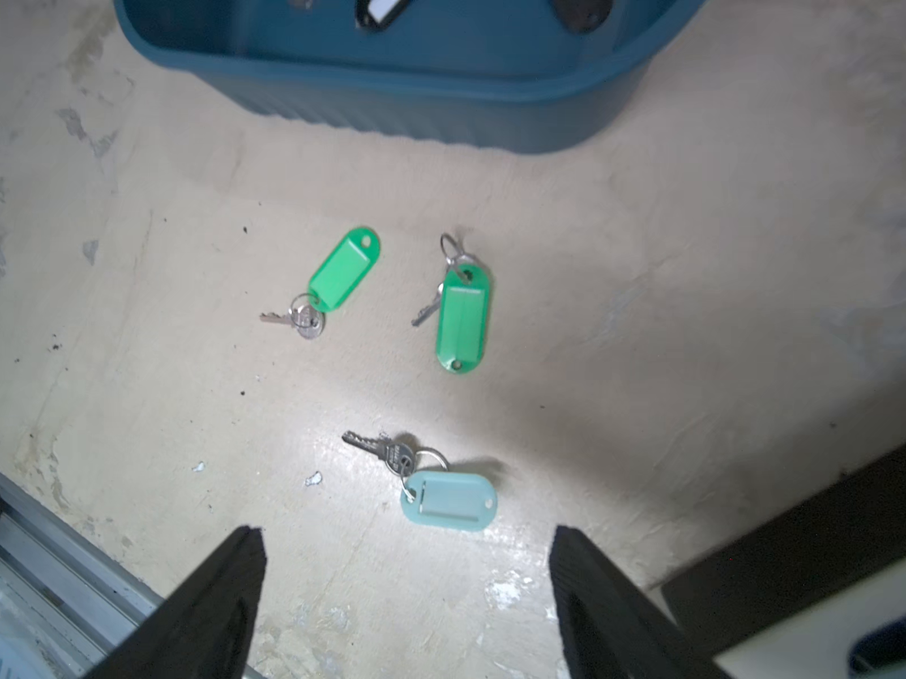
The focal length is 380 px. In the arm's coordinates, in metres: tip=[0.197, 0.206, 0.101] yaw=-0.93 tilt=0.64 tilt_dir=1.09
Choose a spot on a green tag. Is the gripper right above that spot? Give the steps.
Green tag: pixel (353, 258)
Where the gripper would land: (464, 475)
Error right in the picture ≈ -0.058 m
Error up in the picture ≈ 0.099 m
Picture right, in the arm's axes = (cos(yaw), sin(yaw)) = (cos(-0.93), sin(-0.93)) = (0.598, -0.802)
Picture up, in the arm's axes = (-sin(yaw), cos(yaw)) = (0.802, 0.598)
Move = error right · picture right + error up · picture up = -0.058 · (0.598, -0.802) + 0.099 · (0.802, 0.598) = (0.045, 0.106) m
Target = tip + move = (0.197, 0.206) + (0.045, 0.106) = (0.242, 0.312) m
Distance to move = √(0.045² + 0.106²) = 0.115 m
Lined up (within 0.02 m)? 0.115 ≥ 0.02, so no
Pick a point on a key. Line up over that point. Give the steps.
Key: pixel (395, 454)
Where the gripper would land: (464, 475)
Error right in the picture ≈ -0.036 m
Error up in the picture ≈ 0.006 m
Picture right, in the arm's axes = (cos(yaw), sin(yaw)) = (cos(-0.93), sin(-0.93)) = (0.598, -0.802)
Picture up, in the arm's axes = (-sin(yaw), cos(yaw)) = (0.802, 0.598)
Move = error right · picture right + error up · picture up = -0.036 · (0.598, -0.802) + 0.006 · (0.802, 0.598) = (-0.017, 0.032) m
Target = tip + move = (0.197, 0.206) + (-0.017, 0.032) = (0.180, 0.238) m
Distance to move = √((-0.017)² + 0.032²) = 0.036 m
Lined up to begin with (within 0.02 m)? 0.036 ≥ 0.02, so no
